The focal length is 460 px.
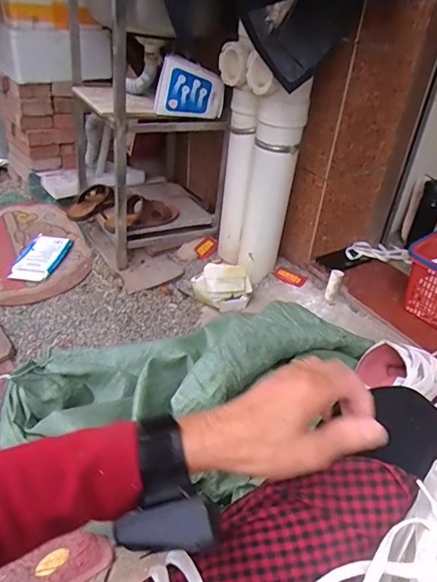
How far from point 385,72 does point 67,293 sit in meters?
0.96

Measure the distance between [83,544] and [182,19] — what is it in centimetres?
92.9

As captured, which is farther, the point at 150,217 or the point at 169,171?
the point at 169,171

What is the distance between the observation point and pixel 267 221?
1.20 metres

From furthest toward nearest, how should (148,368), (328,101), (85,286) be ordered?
(85,286) > (328,101) > (148,368)

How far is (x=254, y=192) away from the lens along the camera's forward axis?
119.0cm

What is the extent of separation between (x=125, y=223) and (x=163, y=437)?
106.1cm

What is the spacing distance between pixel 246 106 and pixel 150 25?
1.063 ft

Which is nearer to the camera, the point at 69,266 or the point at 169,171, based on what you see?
the point at 69,266

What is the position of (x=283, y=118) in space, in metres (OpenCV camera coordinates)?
(0.148, -0.392, 1.036)

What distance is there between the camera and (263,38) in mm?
941

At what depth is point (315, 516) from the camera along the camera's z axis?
1.202 ft

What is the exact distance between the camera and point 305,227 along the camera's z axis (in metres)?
1.23

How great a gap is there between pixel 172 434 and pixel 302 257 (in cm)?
102.1

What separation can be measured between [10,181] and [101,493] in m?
1.67

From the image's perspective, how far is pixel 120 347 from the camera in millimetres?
1052

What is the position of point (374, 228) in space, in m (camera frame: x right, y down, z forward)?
(0.447, -0.178, 1.310)

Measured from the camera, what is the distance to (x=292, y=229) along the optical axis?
4.185 feet

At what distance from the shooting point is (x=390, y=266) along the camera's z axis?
1.29 m

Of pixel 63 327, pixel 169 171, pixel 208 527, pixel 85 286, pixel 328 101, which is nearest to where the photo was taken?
pixel 208 527

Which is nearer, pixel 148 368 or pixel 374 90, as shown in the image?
pixel 148 368

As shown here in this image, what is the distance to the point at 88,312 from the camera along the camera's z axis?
1.21 metres

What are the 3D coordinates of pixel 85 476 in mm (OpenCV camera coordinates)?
(-88, 124, 305)
